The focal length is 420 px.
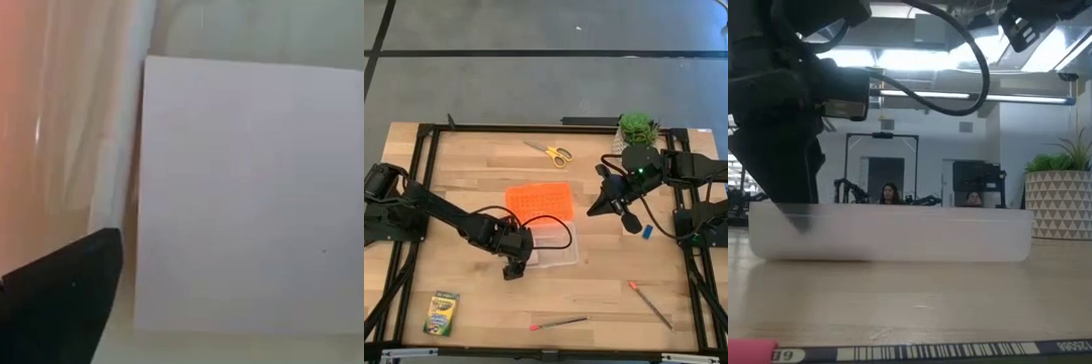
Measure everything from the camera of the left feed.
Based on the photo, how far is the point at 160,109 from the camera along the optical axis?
0.120m

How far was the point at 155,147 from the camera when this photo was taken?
0.392ft

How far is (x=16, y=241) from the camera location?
133 mm

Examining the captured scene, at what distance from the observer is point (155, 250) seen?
0.119 metres

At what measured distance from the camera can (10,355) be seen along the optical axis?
6.9 centimetres

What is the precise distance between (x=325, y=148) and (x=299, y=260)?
33mm

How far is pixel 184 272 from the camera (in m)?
0.119

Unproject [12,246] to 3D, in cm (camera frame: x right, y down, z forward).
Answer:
(-5.0, 1.9, 13.3)

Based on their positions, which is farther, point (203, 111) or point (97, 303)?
point (203, 111)

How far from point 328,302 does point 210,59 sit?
0.265 ft

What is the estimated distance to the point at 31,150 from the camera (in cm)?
13.1

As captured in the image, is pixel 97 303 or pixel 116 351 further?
pixel 116 351

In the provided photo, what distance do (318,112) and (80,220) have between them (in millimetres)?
77

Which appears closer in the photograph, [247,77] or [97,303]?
[97,303]

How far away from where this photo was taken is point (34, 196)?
0.132 meters

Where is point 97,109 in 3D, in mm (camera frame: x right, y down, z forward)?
(-25, -22, 130)

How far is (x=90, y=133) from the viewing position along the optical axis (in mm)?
130

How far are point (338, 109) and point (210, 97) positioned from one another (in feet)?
0.121

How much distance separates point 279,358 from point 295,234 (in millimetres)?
40

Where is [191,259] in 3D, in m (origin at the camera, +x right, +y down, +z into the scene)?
(0.003, 0.022, 0.119)

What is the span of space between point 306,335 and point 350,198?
4.3 centimetres
